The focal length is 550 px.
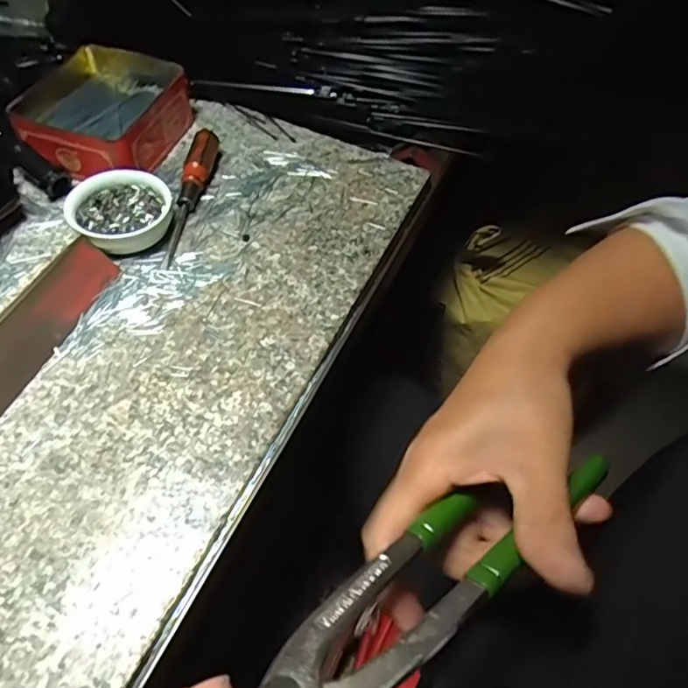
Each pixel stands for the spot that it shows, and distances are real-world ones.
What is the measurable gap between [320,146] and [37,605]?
41.1 centimetres

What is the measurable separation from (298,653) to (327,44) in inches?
21.25

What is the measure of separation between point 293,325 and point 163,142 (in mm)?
221

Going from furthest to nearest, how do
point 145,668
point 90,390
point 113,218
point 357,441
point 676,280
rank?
1. point 357,441
2. point 113,218
3. point 90,390
4. point 676,280
5. point 145,668

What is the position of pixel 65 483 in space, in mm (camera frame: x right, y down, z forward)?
(-154, 77, 302)

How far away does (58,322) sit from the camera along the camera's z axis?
1.159 feet

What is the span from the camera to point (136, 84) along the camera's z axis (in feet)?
1.65

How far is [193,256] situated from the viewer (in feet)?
1.34

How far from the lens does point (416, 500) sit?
22.8 centimetres

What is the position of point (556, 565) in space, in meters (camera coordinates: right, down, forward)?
(0.073, 0.077, 0.189)

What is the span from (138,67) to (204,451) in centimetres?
37.1

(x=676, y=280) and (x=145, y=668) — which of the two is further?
(x=676, y=280)

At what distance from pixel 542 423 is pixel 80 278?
1.014 ft

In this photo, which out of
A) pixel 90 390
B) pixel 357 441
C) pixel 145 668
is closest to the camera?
pixel 145 668

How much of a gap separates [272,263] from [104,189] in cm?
14.1

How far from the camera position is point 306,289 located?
401mm

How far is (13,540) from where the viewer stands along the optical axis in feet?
0.93

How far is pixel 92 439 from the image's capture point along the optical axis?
1.046ft

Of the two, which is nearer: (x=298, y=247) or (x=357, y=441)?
(x=298, y=247)

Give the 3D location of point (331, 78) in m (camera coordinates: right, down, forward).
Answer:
(-0.012, -0.259, 0.532)

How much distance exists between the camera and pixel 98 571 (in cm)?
27.8

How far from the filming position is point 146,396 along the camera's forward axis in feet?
1.11

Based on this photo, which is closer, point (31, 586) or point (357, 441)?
point (31, 586)
